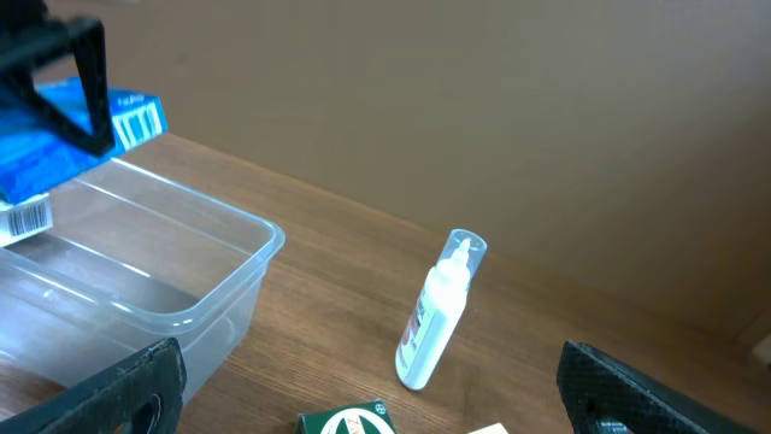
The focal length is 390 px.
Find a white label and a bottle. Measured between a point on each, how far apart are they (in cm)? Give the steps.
White label: at (413, 336), depth: about 32.3 cm
Bottle: at (440, 306), depth: about 29.5 cm
Gap across the image: about 3.6 cm
Depth gap = 32.3 - 29.5 = 2.8 cm
Total distance = sqrt(gap across the image^2 + depth gap^2) = sqrt(3.6^2 + 2.8^2) = 4.6 cm
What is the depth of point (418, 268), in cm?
51.7
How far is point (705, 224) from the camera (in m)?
0.552
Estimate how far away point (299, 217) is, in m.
0.537
